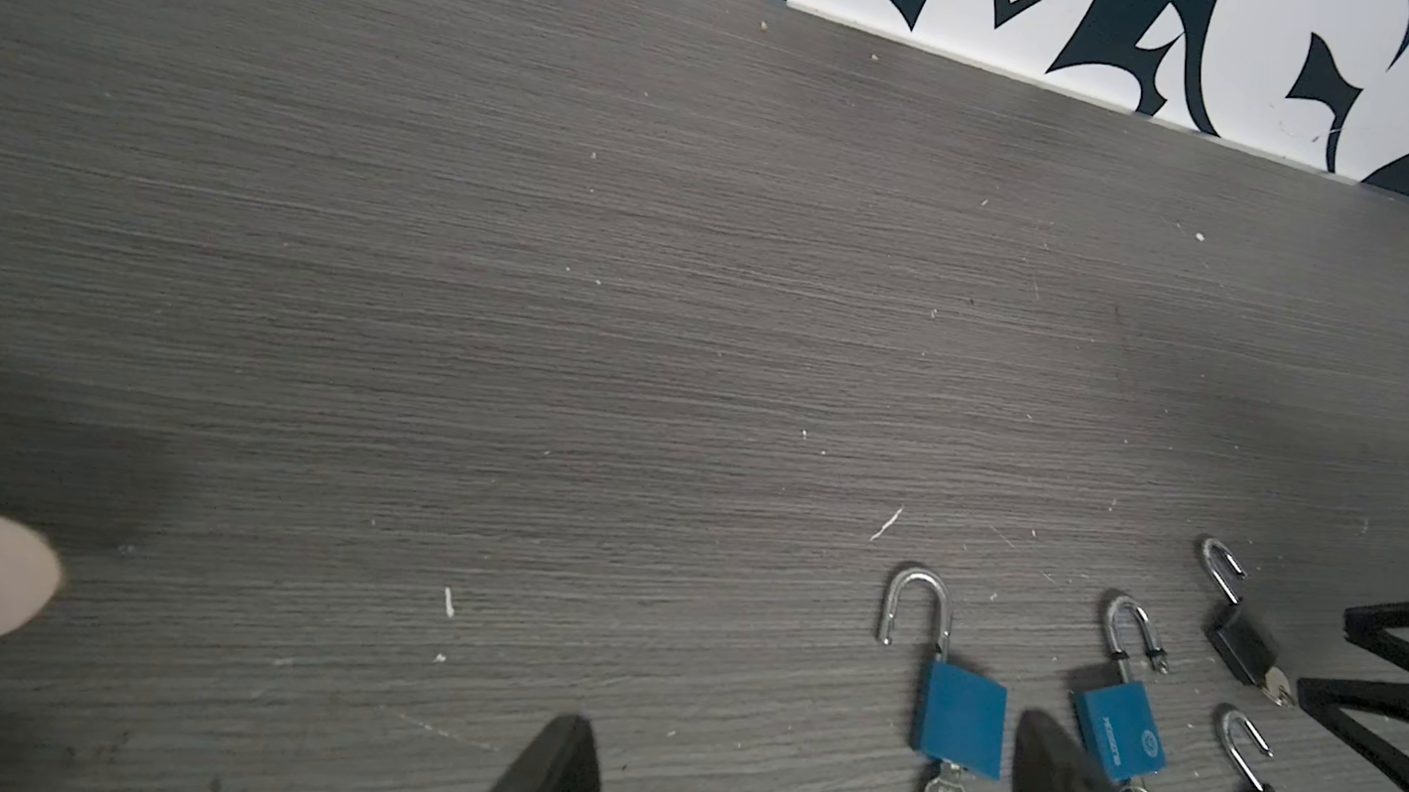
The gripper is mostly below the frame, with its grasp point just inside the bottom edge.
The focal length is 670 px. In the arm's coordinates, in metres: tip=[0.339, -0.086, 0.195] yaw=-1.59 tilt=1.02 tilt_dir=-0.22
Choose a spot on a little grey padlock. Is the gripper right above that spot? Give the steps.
Little grey padlock: pixel (1242, 642)
Where the gripper would land: (629, 776)
Gap right in the image: about 0.314 m
Gap up in the image: about 0.058 m
Image right, in the arm's axes = (cos(yaw), sin(yaw)) = (cos(-1.59), sin(-1.59)) = (-0.019, -1.000)
Image up, in the arm's axes = (-sin(yaw), cos(yaw)) = (1.000, -0.019)
Move = gap right * image right + gap up * image up = 0.314 * (-0.019, -1.000) + 0.058 * (1.000, -0.019) = (0.052, -0.315) m
Goal = tip + move = (0.339, -0.086) + (0.052, -0.315) = (0.391, -0.401) m
Length of the move = sqrt(0.052^2 + (-0.315)^2) = 0.319 m
Lined up (within 0.02 m)? 0.319 >= 0.02, so no
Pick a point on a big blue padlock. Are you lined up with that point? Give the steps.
Big blue padlock: pixel (1117, 713)
Where the gripper would land: (629, 776)
Gap right in the image: about 0.215 m
Gap up in the image: about 0.023 m
Image right, in the arm's axes = (cos(yaw), sin(yaw)) = (cos(-1.59), sin(-1.59)) = (-0.019, -1.000)
Image up, in the arm's axes = (-sin(yaw), cos(yaw)) = (1.000, -0.019)
Move = gap right * image right + gap up * image up = 0.215 * (-0.019, -1.000) + 0.023 * (1.000, -0.019) = (0.019, -0.215) m
Goal = tip + move = (0.339, -0.086) + (0.019, -0.215) = (0.358, -0.301) m
Length of the move = sqrt(0.019^2 + (-0.215)^2) = 0.216 m
Lined up (within 0.02 m)? 0.216 >= 0.02, so no
